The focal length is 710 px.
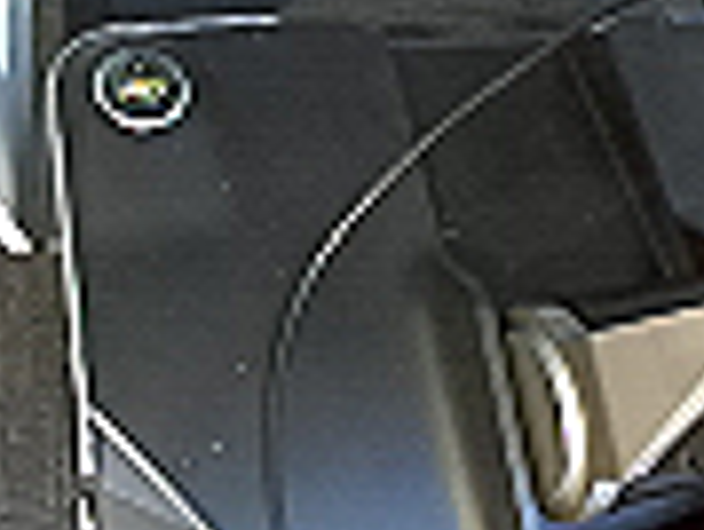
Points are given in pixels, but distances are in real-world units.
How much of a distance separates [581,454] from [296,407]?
0.16 m

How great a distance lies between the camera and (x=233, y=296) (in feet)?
1.42

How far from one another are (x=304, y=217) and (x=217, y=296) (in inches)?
2.97

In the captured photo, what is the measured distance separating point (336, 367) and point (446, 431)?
0.08m

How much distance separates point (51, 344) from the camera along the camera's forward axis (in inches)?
26.50

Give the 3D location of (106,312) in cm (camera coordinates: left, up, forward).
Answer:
(13.6, -2.7, 41.7)

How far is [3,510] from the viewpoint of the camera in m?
0.63

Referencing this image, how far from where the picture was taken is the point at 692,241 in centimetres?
51.7

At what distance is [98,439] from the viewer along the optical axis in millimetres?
395

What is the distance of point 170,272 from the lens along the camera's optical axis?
430 millimetres

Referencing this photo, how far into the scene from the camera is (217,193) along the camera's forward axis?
453 millimetres

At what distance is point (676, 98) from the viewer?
1.867 feet

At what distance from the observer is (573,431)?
0.35 metres

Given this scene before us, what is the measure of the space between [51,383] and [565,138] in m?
0.50

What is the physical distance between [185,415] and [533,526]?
0.20 m

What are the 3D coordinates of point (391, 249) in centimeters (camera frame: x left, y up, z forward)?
(-2.7, 1.0, 46.4)

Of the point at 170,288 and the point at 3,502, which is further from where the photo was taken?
the point at 3,502

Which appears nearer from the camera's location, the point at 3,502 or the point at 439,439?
the point at 439,439

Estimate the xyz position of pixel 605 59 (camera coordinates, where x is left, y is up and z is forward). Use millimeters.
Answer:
(-212, 172, 579)

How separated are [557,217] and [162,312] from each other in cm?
29.6

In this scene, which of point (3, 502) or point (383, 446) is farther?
point (3, 502)
